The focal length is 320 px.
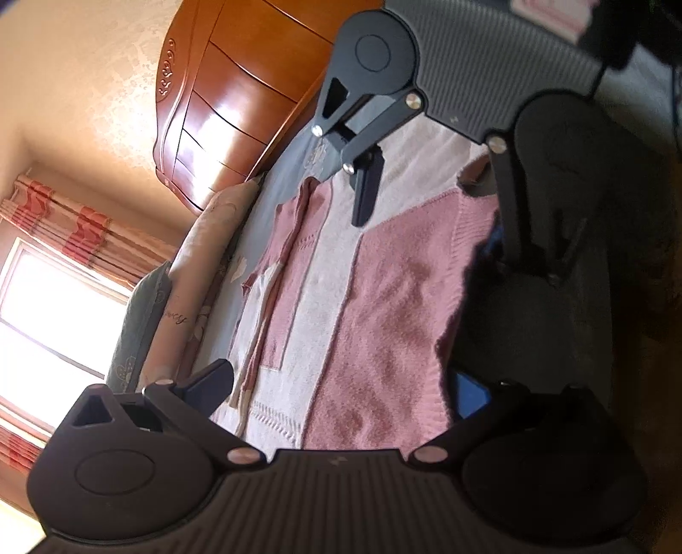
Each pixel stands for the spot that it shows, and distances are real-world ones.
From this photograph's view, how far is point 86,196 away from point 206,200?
1516 mm

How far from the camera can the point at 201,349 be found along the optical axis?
0.867 m

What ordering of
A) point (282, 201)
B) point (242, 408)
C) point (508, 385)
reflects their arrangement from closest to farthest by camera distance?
1. point (508, 385)
2. point (242, 408)
3. point (282, 201)

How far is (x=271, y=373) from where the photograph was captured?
32.9 centimetres

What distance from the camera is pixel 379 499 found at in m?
0.048

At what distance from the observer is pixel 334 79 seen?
0.121m

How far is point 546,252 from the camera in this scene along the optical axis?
10.5 cm

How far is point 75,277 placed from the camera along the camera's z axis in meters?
1.999

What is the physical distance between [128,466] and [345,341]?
0.194 meters

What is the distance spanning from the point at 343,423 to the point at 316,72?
2.876 ft

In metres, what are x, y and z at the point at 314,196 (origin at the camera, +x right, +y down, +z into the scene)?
(-0.032, -0.129, 0.441)

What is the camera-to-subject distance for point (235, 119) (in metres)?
1.006

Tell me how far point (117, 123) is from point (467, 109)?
200.8 centimetres

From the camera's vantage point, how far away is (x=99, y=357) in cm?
208.4

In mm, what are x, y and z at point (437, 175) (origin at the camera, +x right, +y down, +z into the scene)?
(75, -83, 219)

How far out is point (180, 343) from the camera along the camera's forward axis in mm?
950

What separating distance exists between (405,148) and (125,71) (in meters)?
1.571

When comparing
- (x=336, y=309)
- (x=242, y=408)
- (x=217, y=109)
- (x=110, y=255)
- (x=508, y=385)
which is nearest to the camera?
(x=508, y=385)

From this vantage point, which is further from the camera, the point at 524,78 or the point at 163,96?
the point at 163,96

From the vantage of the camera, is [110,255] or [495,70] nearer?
[495,70]

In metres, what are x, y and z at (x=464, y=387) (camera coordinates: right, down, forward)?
(0.047, 0.037, 0.107)

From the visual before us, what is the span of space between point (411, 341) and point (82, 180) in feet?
10.078

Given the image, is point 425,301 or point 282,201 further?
point 282,201
